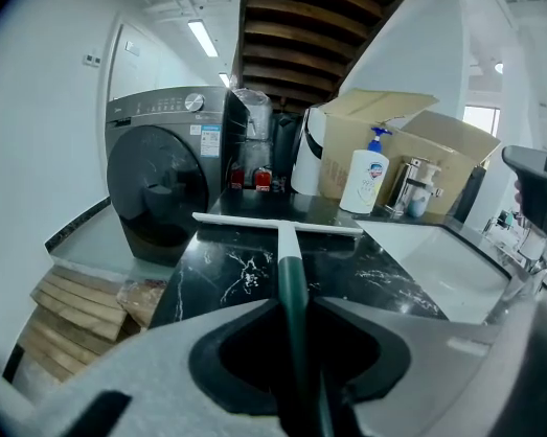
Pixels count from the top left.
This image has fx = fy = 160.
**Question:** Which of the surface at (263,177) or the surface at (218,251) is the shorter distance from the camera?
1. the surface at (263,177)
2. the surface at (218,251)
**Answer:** 2

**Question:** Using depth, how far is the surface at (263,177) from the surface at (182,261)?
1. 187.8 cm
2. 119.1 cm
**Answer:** 2

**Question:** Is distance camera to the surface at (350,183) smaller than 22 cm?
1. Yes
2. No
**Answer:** 2

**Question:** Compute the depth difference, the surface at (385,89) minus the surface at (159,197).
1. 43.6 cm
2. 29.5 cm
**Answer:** 1

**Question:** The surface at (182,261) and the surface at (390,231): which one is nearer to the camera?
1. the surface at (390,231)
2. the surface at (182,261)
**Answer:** 2

